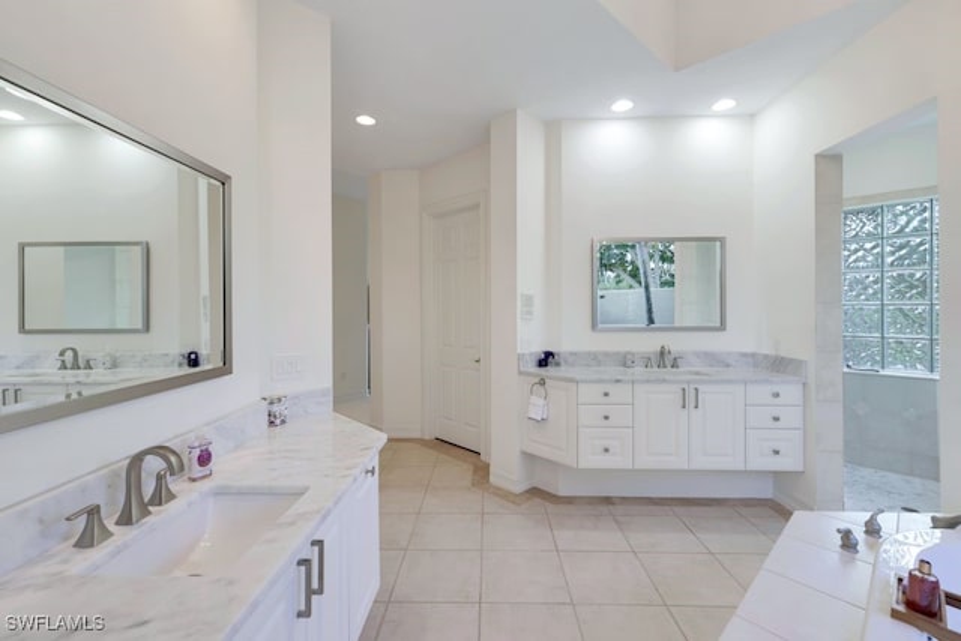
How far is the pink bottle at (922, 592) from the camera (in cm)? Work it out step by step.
Edge pixels: (924, 559), (922, 615)
Physical span ≈ 10.2 cm
Span in pixels = √((924 - 922)² + (615 - 559)²) = 56 px
Focal length ≈ 410 px
Distance from the camera = focal length · physical span / span in pixels = 410 · 10.2 / 56 = 74.7 cm
